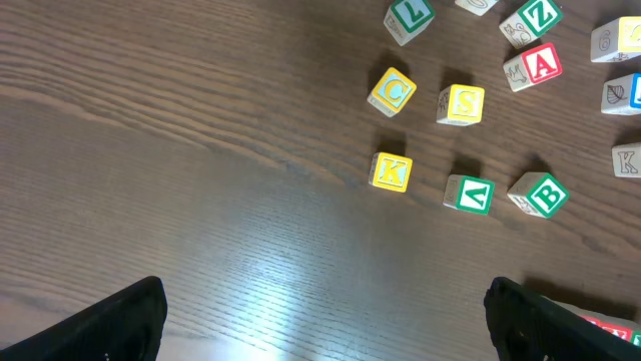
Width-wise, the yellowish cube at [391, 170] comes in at 34 millimeters.
